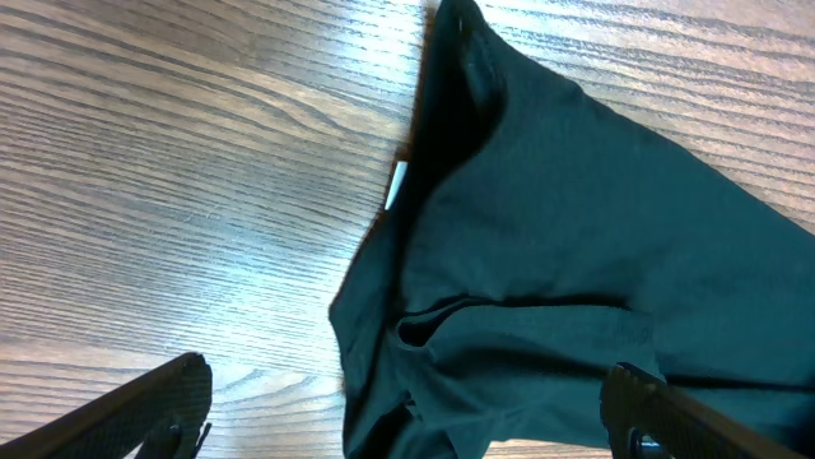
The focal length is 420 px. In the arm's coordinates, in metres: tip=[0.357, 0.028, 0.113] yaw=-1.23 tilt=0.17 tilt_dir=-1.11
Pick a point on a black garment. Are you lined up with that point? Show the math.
Black garment: pixel (567, 255)
Where the gripper would land: (366, 195)
Error right in the picture ≈ 0.112 m
Error up in the picture ≈ -0.040 m
Picture right, in the arm's axes = (cos(yaw), sin(yaw)) = (cos(-1.23), sin(-1.23)) = (0.334, -0.942)
Picture up, in the arm's axes = (-sin(yaw), cos(yaw)) = (0.942, 0.334)
Move = error right × picture right + error up × picture up = 0.112 × (0.334, -0.942) + (-0.040) × (0.942, 0.334) = (0.000, -0.119) m
Target = tip + move = (0.357, 0.028) + (0.000, -0.119) = (0.357, -0.091) m
Distance to move = √(0.000² + (-0.119)²) = 0.119 m
Lined up (within 0.02 m)? 0.119 ≥ 0.02, so no
